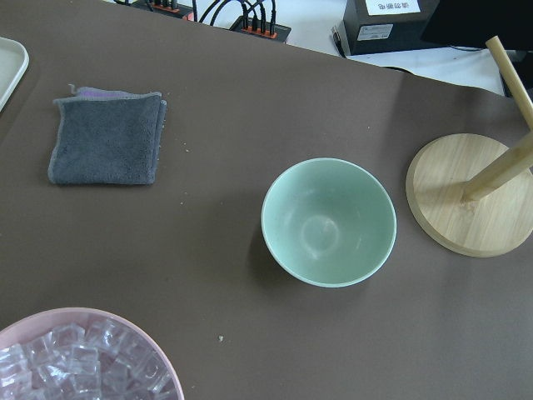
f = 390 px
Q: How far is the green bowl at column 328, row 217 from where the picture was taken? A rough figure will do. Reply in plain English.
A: The depth of the green bowl at column 328, row 217 is 43 cm.
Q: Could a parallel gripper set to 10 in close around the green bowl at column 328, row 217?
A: Yes.
